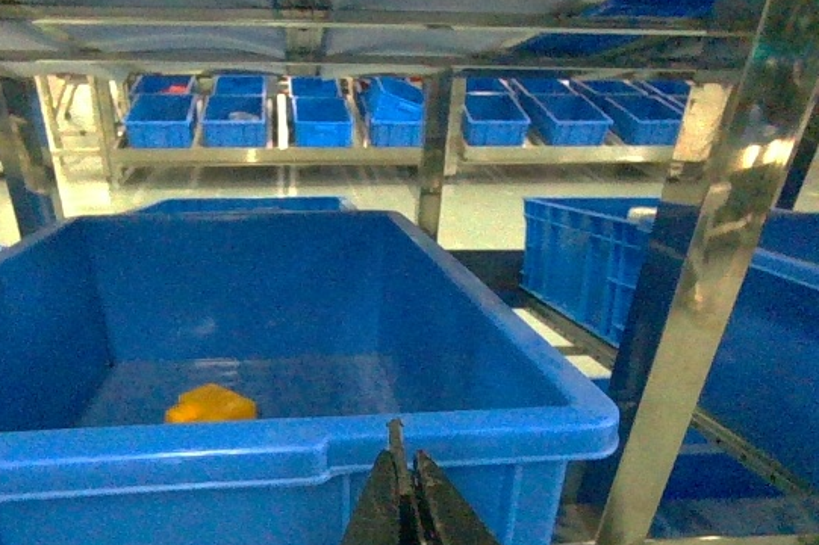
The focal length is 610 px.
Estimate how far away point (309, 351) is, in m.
0.705
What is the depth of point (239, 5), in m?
0.465
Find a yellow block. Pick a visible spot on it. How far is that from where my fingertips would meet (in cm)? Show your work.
Where the fingertips would meet: at (401, 478), depth ≈ 10.0 cm
Yellow block: at (209, 404), depth ≈ 52.4 cm
Forward = object depth − fingertip depth = 52.4 − 10.0 = 42.4 cm
Right of the fingertips ≈ -12.7 cm
Down from the fingertips ≈ 3.3 cm
Straight-line distance = √(forward² + right² + down²) = √(42.4² + (-12.7)² + 3.3²) = 44.4 cm
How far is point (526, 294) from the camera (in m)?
1.102
